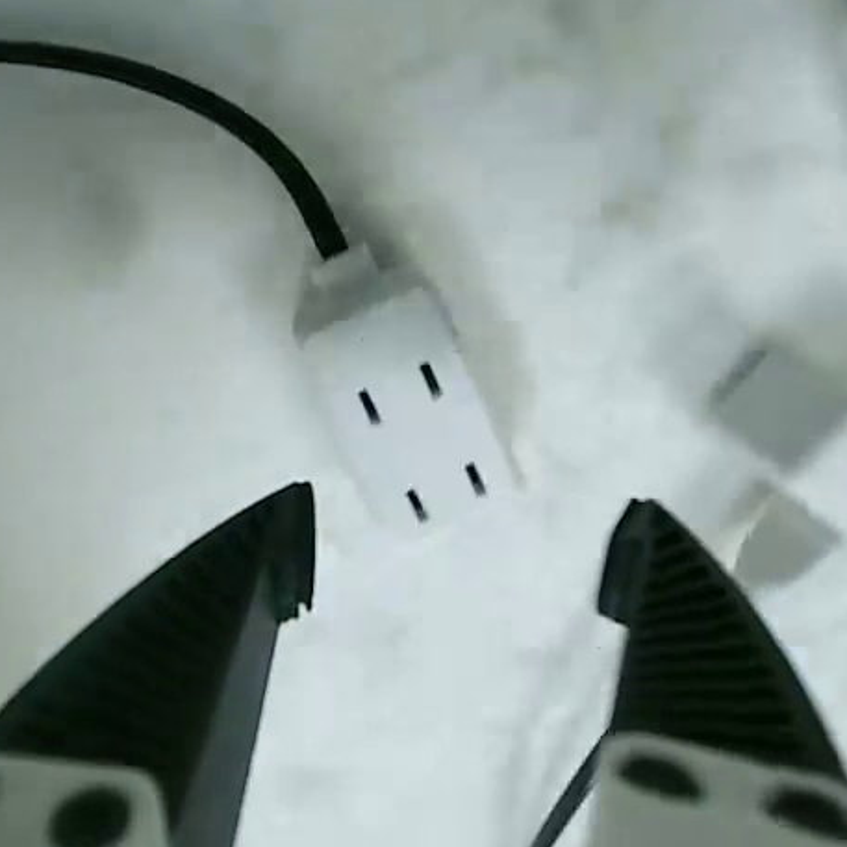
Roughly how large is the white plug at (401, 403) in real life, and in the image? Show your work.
Real span ≈ 5.7 cm
Edge pixels: (339, 256), (450, 518)
Apparent span = √((450 − 339)² + (518 − 256)²) = 285 px
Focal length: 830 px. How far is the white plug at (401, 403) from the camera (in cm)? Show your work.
Distance = focal length × real span ÷ apparent span = 830 × 5.7 ÷ 285 = 16.6 cm
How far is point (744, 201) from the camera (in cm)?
16.0
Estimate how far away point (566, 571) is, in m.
0.186
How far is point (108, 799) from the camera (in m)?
0.071
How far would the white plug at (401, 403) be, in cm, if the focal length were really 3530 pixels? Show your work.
Distance = focal length × real span ÷ apparent span = 3530 × 5.7 ÷ 285 = 70.6 cm
